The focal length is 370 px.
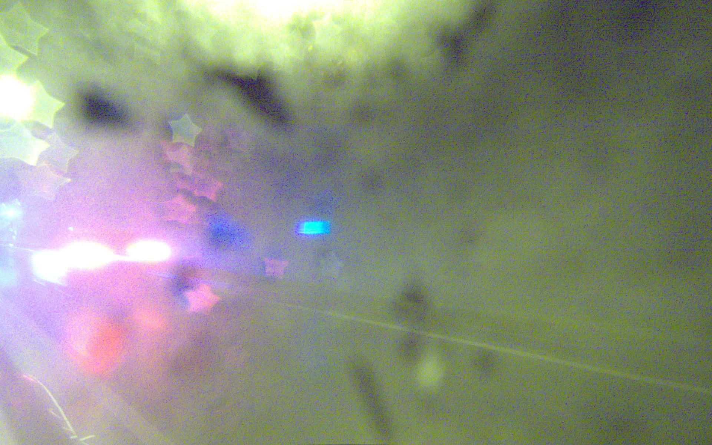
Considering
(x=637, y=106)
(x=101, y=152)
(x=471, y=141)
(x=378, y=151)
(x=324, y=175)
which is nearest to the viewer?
(x=637, y=106)

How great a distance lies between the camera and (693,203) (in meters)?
4.55

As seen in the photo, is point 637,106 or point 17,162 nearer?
point 637,106

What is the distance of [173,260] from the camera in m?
7.47

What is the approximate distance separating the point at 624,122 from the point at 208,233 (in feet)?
37.1

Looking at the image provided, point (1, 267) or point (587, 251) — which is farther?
point (1, 267)

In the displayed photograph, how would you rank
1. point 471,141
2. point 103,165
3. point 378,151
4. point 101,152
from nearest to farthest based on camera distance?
point 471,141 < point 378,151 < point 101,152 < point 103,165

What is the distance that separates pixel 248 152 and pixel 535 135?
756 centimetres

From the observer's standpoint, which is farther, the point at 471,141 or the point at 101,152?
the point at 101,152

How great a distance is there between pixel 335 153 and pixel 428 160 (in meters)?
2.39

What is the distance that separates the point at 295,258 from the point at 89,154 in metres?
12.6

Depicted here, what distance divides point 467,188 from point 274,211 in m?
5.43

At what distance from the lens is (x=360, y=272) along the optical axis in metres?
7.88

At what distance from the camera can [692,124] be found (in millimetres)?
4556

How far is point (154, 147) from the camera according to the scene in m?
13.9

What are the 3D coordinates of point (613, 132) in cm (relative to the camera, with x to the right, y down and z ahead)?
(360, -118, 507)

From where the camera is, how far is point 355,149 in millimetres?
8030

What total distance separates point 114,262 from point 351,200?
4.74 m

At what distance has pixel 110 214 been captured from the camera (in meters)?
19.1

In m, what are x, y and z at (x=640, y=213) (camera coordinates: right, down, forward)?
(3.80, -0.09, 4.85)

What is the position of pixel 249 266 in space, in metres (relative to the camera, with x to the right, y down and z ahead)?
(-2.85, 1.23, 10.42)

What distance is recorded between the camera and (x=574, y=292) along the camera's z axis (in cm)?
525

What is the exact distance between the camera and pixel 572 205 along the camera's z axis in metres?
5.42
